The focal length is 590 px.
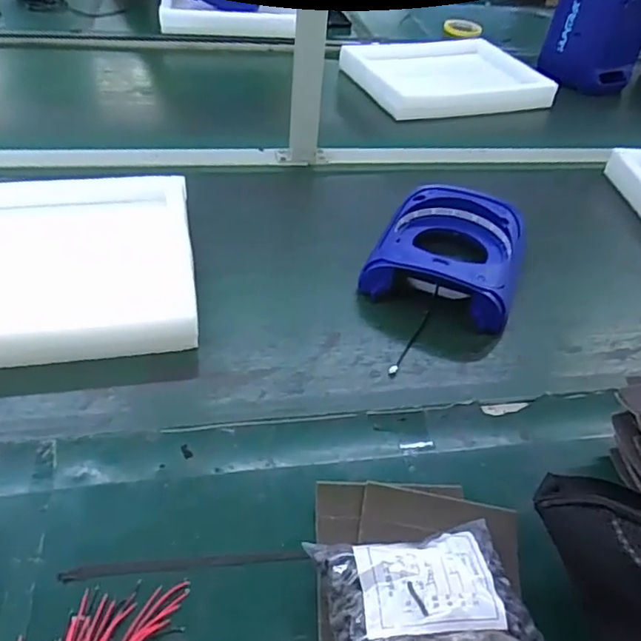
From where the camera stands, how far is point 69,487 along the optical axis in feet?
1.565

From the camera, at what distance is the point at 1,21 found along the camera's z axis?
1.193 metres

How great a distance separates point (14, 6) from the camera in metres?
1.256

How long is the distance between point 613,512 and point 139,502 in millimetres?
346

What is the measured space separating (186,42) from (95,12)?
26.2 centimetres

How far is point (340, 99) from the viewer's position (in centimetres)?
115.7

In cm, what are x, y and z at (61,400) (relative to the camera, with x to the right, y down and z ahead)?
(-24.0, 7.4, 54.9)

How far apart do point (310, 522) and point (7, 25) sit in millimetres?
1215

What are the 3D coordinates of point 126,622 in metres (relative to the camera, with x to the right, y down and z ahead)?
(-0.131, 0.204, 0.399)

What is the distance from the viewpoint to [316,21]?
2.539ft

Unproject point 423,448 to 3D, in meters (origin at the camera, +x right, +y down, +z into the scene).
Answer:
(0.092, 0.114, 0.530)

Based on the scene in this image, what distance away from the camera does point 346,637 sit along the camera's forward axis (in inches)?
14.64

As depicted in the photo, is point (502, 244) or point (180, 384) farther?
point (502, 244)

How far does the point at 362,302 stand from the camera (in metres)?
0.696

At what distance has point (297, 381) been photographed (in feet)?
1.927

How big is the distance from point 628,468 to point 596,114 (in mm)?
928

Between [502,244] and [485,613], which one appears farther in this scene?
[502,244]

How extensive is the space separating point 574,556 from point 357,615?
152 millimetres

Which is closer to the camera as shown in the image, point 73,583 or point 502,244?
point 73,583

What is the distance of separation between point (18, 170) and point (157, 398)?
46.7cm

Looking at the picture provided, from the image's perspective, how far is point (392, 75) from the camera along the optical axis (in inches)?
41.78

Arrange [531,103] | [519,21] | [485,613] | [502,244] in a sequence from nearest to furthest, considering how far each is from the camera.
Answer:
[485,613] → [502,244] → [531,103] → [519,21]

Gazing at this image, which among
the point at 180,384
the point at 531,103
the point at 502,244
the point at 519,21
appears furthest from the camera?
the point at 519,21
